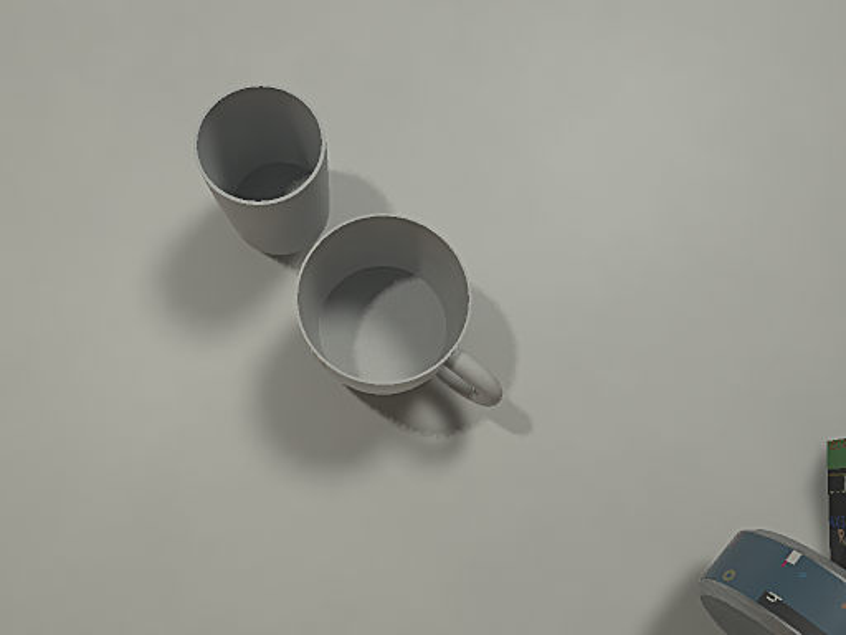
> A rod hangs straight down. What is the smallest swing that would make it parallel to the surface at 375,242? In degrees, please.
4
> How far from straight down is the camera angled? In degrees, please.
13
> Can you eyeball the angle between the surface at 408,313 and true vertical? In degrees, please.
90
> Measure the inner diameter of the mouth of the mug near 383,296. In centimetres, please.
6.9
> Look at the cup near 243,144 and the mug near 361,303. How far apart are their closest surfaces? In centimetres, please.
1.7
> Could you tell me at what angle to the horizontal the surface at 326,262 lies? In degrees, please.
87
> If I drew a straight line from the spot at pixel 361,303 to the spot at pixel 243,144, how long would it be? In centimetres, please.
9.0
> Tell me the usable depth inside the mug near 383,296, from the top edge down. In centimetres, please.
5.7
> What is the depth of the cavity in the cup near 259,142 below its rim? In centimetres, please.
7.1
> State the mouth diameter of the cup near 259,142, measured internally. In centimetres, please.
5.0
